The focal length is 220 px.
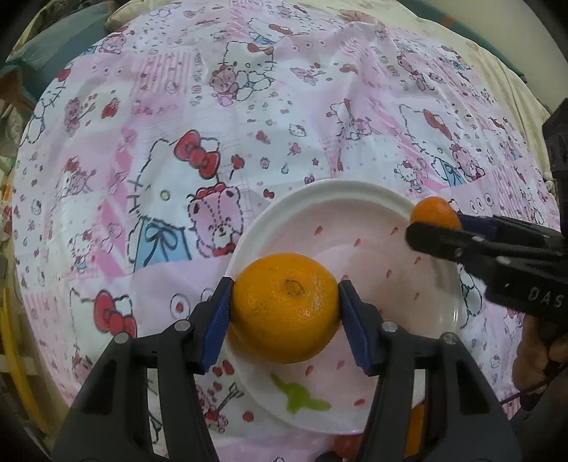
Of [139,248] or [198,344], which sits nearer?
[198,344]

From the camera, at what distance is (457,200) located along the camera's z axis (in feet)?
0.631

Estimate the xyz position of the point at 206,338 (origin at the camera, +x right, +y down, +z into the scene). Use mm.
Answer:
(-29, 41, 70)

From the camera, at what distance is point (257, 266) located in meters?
0.109

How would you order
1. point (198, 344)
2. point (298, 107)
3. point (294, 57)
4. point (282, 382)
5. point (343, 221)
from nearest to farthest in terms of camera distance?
point (198, 344) < point (282, 382) < point (343, 221) < point (298, 107) < point (294, 57)

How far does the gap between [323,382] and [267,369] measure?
0.151 feet

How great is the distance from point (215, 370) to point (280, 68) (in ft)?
1.096

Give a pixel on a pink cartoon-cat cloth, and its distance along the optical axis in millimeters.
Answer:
[178,142], 179 millimeters

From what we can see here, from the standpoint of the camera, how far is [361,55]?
0.261 m

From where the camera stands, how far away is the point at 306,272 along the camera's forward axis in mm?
107

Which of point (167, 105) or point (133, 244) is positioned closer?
point (133, 244)

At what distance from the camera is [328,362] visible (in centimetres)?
14.1

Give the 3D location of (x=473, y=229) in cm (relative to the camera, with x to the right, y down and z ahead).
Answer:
(13.8, 0.1, 11.6)

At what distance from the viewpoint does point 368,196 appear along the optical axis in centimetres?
17.6

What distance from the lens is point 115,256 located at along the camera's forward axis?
13.3 centimetres

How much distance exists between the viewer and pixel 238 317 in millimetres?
96

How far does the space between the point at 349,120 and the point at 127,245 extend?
24.8cm

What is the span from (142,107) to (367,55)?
1.165ft

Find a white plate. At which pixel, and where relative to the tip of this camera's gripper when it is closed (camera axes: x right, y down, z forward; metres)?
(355, 199), offset (0.059, -0.059, 0.045)
